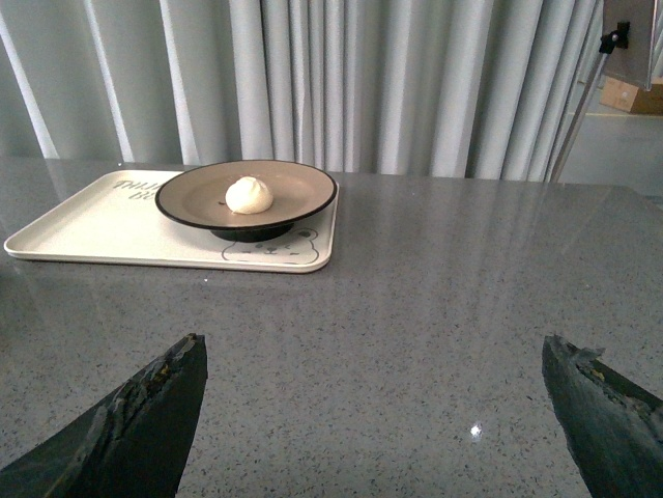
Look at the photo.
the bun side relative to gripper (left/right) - left
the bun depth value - 50.1 cm
